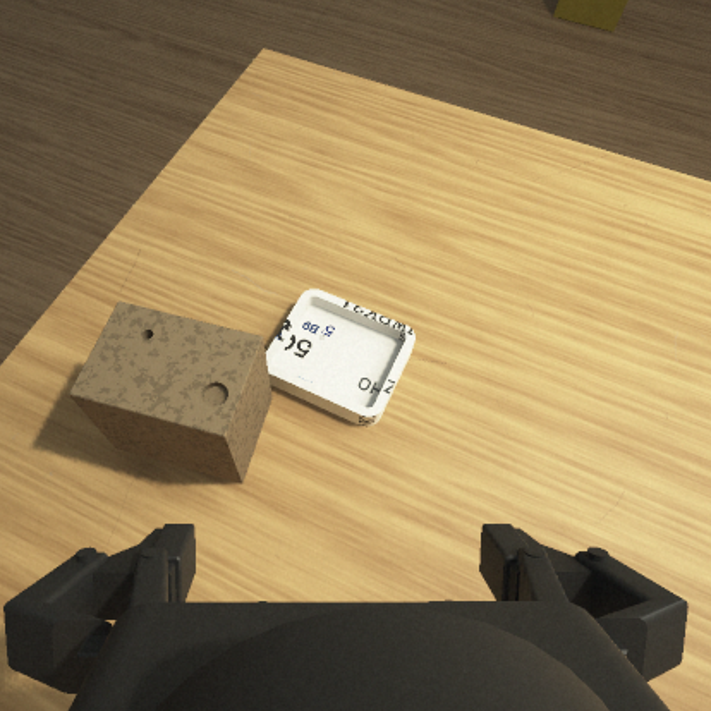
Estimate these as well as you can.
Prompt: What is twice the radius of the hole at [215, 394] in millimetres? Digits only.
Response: 13

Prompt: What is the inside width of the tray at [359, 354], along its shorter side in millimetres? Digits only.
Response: 56

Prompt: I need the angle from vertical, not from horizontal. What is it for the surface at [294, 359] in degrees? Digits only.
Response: 90

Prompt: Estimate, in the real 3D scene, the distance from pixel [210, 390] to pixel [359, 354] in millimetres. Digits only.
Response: 116

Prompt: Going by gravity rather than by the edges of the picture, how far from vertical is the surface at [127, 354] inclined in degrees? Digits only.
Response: 90

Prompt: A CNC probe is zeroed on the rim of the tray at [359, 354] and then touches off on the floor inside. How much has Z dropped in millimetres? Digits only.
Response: 10

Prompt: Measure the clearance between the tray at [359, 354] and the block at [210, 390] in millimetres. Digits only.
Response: 8

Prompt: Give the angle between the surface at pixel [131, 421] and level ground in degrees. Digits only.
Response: 90

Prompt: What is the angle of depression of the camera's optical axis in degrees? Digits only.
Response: 61

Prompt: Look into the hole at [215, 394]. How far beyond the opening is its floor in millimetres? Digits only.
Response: 4

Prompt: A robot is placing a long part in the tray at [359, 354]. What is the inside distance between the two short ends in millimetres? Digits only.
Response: 67

